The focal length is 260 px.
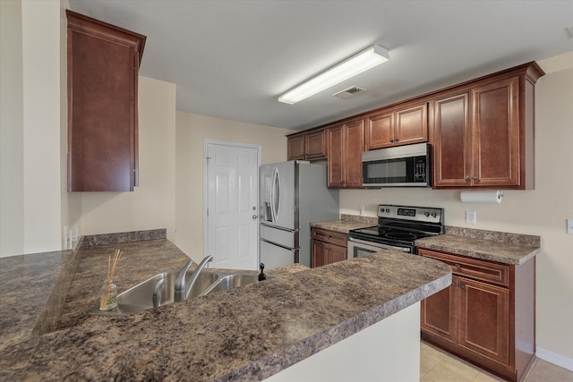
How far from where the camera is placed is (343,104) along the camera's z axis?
317cm

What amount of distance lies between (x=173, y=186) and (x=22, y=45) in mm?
1569

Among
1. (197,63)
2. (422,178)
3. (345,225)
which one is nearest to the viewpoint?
(197,63)

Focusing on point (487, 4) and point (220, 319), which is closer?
point (220, 319)

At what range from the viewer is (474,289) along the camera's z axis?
2.01 metres

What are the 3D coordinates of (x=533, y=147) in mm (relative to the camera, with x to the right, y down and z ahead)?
(2011, -358, 2096)

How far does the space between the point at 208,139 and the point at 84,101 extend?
2.19 m

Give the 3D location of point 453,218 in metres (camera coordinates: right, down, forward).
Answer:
(1.70, 0.28, 2.61)

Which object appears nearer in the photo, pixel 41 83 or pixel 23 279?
pixel 23 279

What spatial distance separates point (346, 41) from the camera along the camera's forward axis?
1805 mm

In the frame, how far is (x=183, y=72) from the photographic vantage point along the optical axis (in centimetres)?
230

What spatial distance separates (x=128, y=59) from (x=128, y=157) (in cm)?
62

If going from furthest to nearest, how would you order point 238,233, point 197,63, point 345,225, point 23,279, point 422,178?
point 238,233
point 345,225
point 422,178
point 197,63
point 23,279

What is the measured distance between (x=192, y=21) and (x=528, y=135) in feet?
8.53

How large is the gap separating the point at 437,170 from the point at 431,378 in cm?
172

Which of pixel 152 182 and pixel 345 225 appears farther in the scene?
pixel 345 225

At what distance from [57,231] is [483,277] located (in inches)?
106

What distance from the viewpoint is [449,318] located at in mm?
2146

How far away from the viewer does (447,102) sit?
236cm

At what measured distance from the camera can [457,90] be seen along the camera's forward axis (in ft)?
7.49

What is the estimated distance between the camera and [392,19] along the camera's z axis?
1576 millimetres

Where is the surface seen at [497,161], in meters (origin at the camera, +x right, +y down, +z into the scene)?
(1.70, -0.24, 2.07)

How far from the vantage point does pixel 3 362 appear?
0.35m
